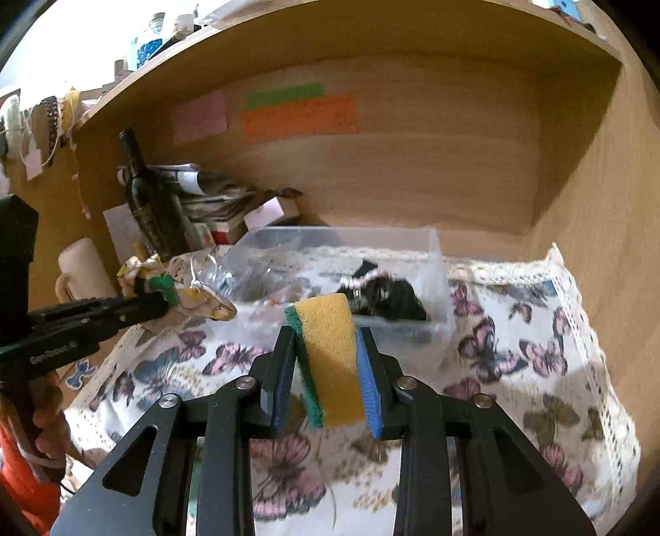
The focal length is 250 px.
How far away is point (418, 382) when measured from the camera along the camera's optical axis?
77 mm

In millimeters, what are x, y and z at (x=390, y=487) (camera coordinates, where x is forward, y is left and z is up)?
(134, -48, -157)

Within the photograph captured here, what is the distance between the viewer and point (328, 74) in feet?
1.007

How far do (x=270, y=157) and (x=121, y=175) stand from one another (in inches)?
11.89

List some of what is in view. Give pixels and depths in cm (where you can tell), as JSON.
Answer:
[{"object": "clear plastic box", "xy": [429, 256]}, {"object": "cloth", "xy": [198, 301], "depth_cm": 15.5}]

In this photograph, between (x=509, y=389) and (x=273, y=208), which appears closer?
(x=509, y=389)

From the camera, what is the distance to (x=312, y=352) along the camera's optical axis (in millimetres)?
113

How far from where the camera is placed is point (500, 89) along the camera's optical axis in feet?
0.783

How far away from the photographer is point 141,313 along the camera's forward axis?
0.449 feet

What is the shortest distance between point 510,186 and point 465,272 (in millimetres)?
177

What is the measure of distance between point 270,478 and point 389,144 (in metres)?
0.439

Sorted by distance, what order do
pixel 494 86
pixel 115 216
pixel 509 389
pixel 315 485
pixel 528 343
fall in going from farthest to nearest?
1. pixel 115 216
2. pixel 494 86
3. pixel 528 343
4. pixel 509 389
5. pixel 315 485

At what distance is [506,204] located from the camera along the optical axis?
1.116 feet

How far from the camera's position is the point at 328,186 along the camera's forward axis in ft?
1.376

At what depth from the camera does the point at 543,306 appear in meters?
0.237

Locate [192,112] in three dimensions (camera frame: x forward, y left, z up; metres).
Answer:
(0.386, 0.265, 0.324)

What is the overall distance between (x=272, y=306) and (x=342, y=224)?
27.5 cm

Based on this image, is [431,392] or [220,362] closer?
[431,392]
